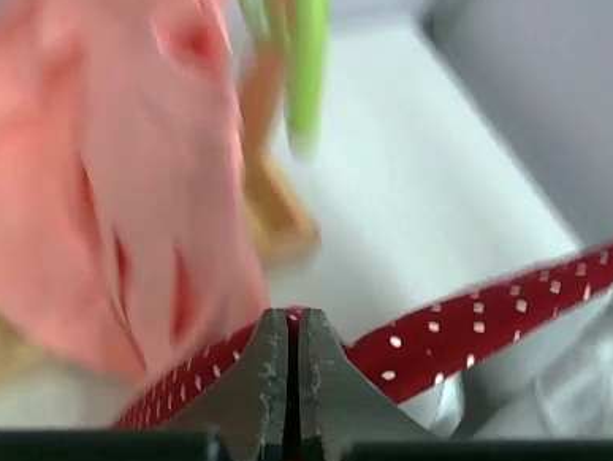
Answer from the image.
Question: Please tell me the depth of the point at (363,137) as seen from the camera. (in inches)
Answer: About 29.5 in.

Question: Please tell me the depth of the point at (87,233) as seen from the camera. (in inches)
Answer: About 20.6 in.

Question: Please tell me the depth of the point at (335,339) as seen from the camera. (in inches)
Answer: About 4.8 in.

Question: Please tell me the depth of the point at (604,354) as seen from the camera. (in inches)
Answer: About 13.1 in.

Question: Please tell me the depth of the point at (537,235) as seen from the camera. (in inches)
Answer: About 29.3 in.

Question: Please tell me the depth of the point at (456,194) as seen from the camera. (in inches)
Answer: About 29.2 in.

